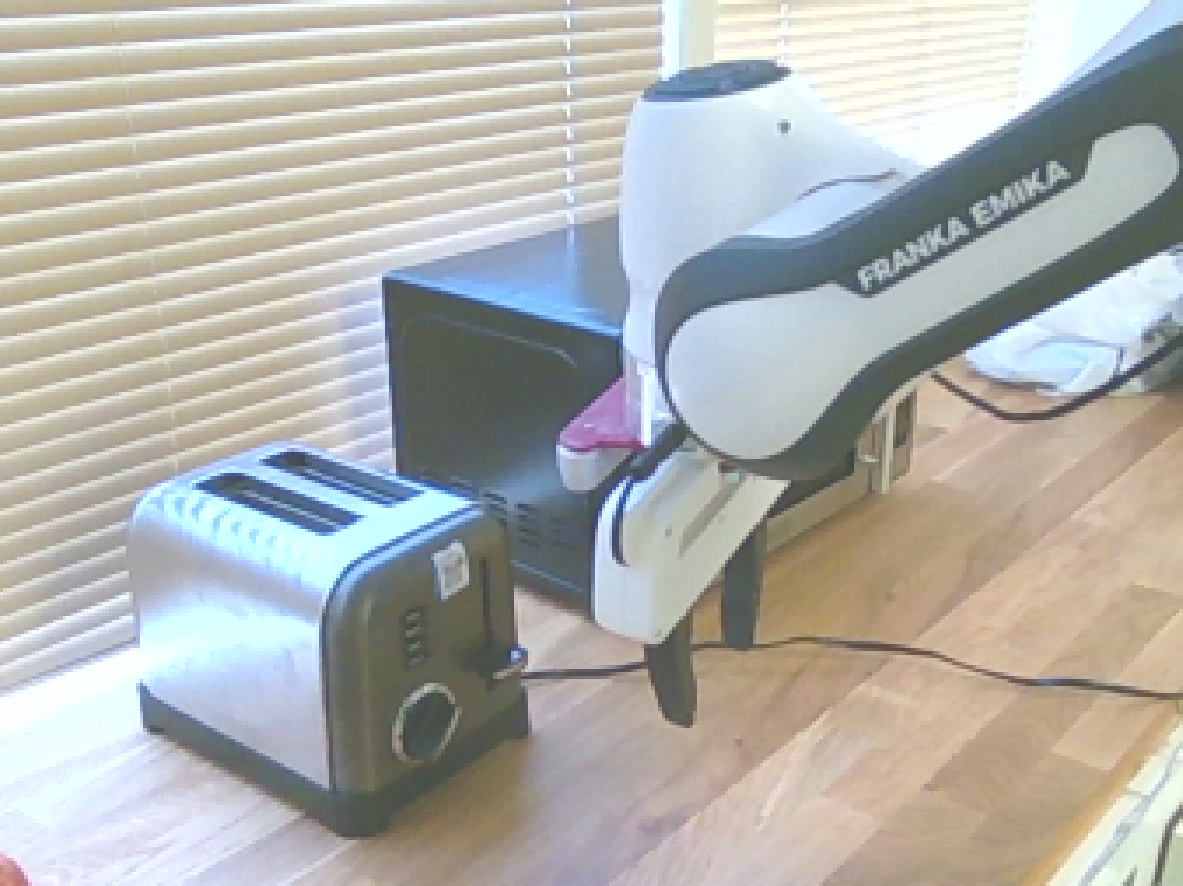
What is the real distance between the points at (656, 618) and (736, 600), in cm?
14.7
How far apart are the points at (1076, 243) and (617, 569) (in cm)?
28.3
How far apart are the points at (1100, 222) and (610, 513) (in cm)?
26.9
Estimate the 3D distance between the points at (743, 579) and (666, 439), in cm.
15.7
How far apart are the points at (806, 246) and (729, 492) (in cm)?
23.5
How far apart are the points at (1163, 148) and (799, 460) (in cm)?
17.4
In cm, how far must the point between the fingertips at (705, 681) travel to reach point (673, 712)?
4.0
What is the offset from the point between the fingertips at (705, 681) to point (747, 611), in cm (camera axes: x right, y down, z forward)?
2.5, -4.1, -0.2
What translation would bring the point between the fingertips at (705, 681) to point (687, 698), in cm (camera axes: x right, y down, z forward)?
-1.3, 0.7, -4.7
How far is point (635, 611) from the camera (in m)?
0.69
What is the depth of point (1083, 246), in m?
0.47
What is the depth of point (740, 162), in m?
0.61
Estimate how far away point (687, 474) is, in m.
0.69
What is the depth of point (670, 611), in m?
0.71
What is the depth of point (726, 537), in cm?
75.0
